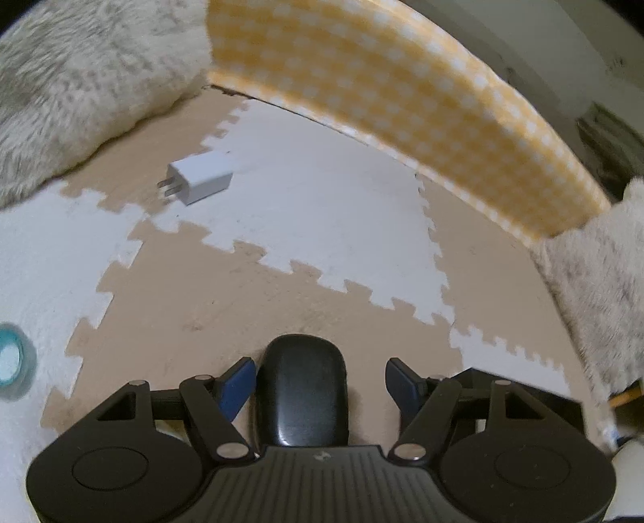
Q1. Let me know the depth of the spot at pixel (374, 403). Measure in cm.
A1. 19.7

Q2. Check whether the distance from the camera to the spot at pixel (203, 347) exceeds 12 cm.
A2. yes

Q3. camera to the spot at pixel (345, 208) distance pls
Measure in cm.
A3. 30.5

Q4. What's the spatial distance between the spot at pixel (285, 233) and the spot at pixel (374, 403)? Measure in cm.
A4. 15.3

